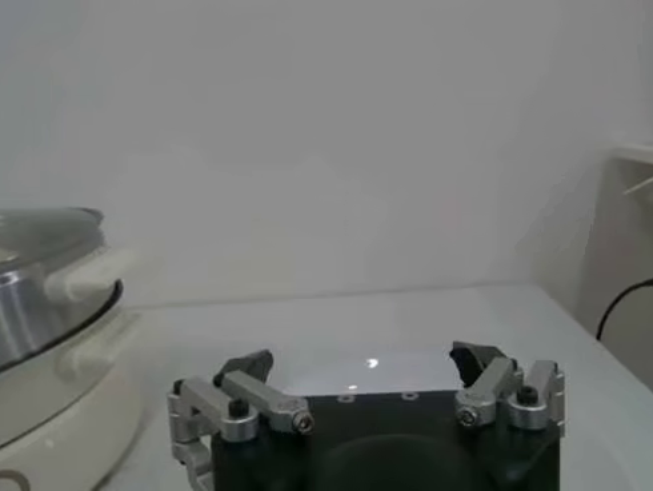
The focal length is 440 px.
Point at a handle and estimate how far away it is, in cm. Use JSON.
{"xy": [91, 275], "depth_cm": 34.2}
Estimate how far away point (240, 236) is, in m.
0.740
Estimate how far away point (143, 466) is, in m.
0.403
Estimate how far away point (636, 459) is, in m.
0.373
